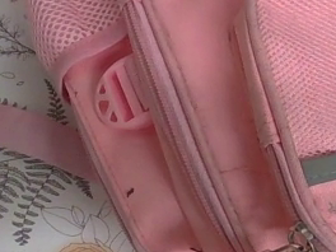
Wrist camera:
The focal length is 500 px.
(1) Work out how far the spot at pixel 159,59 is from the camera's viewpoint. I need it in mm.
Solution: 214 millimetres.
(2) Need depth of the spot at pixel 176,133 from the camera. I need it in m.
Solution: 0.206 metres.
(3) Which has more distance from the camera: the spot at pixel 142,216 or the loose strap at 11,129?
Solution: The loose strap at 11,129.
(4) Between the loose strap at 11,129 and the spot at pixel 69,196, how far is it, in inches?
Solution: 2.0 inches.
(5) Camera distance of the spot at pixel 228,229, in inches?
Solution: 7.6 inches.
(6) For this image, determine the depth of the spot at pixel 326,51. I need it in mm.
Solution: 200 millimetres.
